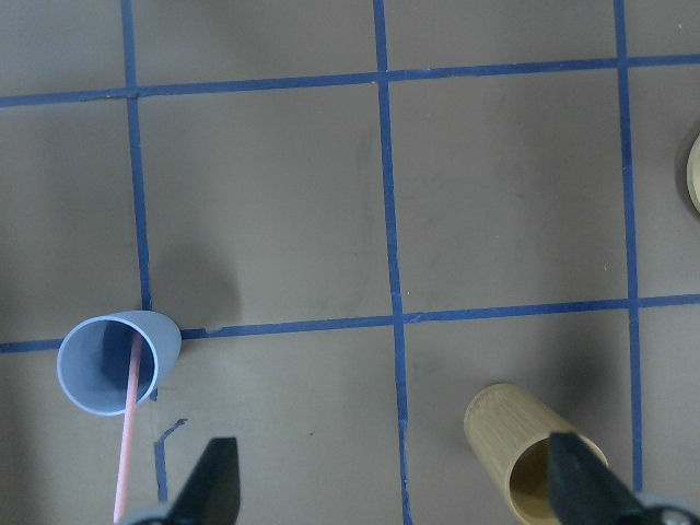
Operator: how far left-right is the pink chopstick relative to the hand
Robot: Left: 19.2 centimeters
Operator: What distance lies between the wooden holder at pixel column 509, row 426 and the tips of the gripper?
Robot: ~29.5 centimeters
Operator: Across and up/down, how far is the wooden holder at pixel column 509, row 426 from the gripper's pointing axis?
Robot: Right: 11.7 centimeters, down: 10.5 centimeters
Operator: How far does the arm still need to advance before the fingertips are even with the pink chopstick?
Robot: ~24.8 centimeters
